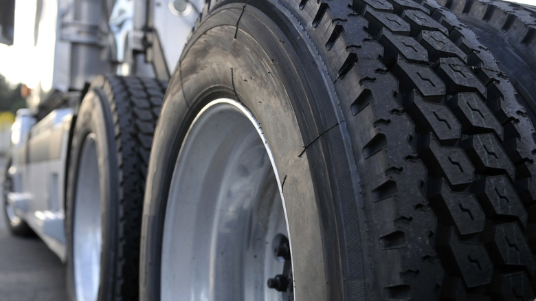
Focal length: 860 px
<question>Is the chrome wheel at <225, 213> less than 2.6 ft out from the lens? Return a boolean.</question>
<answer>false</answer>
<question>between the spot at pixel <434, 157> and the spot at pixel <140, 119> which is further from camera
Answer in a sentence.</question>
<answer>The spot at pixel <140, 119> is the farther one.</answer>
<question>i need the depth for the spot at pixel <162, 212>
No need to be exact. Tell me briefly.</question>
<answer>About 5 ft from the camera.</answer>
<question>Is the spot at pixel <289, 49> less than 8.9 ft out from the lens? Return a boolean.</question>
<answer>true</answer>
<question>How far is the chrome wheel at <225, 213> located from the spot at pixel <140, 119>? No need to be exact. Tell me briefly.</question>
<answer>Estimated: 2 ft.</answer>
